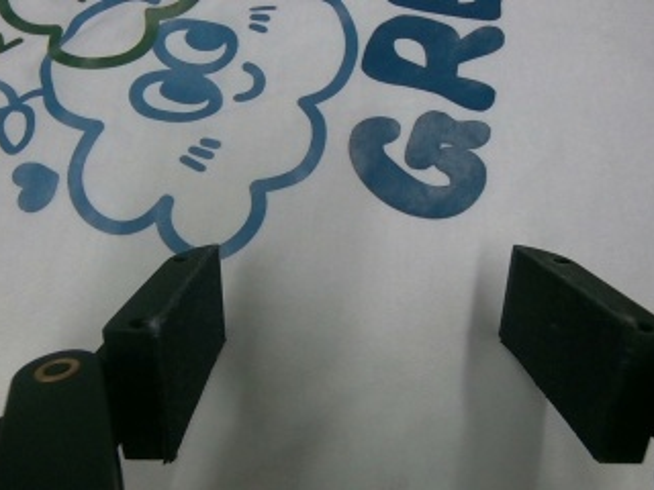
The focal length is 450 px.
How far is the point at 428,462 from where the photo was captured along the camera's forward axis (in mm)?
99

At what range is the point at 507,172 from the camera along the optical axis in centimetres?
15.1

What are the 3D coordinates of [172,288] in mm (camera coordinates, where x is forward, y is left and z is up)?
(80, 28, -8)

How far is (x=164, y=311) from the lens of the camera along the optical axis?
73mm

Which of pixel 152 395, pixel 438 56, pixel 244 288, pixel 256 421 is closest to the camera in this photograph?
pixel 152 395

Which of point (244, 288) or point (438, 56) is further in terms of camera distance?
point (438, 56)

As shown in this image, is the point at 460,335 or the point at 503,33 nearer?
the point at 460,335

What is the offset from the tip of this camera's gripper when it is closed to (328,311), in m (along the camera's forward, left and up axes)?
(0.011, 0.009, -0.011)

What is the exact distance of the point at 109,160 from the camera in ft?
0.526

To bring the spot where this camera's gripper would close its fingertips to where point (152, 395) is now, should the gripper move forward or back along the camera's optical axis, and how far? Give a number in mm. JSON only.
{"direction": "back", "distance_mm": 42}

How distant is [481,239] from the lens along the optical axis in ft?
0.453

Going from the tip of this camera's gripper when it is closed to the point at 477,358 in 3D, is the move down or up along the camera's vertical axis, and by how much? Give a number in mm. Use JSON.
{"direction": "down", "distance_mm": 22}

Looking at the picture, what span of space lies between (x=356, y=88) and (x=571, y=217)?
0.283 feet

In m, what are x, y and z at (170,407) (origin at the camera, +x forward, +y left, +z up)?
(0.074, 0.026, -0.027)

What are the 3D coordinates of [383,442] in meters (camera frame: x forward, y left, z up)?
(0.103, -0.013, -0.046)

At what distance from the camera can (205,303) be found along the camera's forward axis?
0.090 meters

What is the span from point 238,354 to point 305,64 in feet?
0.360

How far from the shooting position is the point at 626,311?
0.074m

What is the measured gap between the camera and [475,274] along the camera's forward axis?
13.1 centimetres

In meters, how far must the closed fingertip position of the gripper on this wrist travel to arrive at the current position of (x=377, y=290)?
0.016

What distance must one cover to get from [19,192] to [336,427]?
0.139m

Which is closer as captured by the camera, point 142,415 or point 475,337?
point 142,415

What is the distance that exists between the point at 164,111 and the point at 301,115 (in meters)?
0.051

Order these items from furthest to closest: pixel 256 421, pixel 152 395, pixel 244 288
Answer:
pixel 244 288 → pixel 256 421 → pixel 152 395

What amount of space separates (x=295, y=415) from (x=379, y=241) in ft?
0.186

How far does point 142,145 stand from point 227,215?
1.82 inches

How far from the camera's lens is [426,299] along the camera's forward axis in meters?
0.126
